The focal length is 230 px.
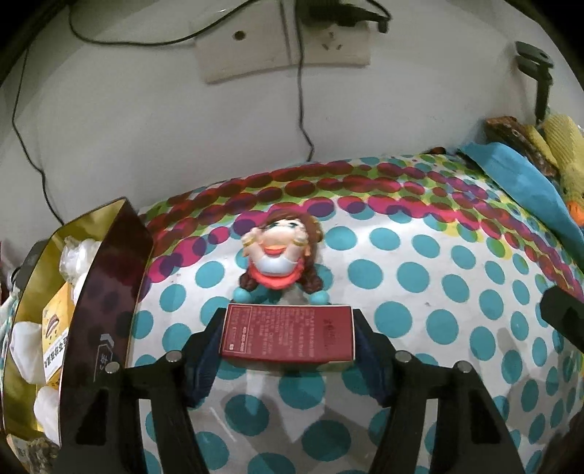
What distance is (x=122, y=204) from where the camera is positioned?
162 millimetres

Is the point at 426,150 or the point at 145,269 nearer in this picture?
the point at 145,269

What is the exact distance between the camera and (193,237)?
19.1 cm

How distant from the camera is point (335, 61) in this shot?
0.529 feet

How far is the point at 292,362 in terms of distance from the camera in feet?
0.289

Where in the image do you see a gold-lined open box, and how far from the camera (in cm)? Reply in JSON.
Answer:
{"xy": [110, 292], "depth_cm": 11.9}

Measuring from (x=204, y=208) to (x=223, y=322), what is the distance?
149 millimetres

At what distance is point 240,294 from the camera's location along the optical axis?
0.412 feet

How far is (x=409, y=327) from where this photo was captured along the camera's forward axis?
115 millimetres

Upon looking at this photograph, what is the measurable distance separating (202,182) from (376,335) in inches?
9.71

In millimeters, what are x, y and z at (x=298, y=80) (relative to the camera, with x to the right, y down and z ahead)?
(11, -173, 178)

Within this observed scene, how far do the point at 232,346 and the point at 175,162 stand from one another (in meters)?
0.221

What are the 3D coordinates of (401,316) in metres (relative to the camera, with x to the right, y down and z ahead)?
(0.070, 0.040, 0.121)

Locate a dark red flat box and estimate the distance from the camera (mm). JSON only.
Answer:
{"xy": [288, 334], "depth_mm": 95}

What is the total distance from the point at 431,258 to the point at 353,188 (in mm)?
102

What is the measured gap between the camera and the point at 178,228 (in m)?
0.203

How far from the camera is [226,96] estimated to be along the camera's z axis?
0.180 meters

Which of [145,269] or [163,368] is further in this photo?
[145,269]

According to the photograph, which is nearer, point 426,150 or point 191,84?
point 191,84
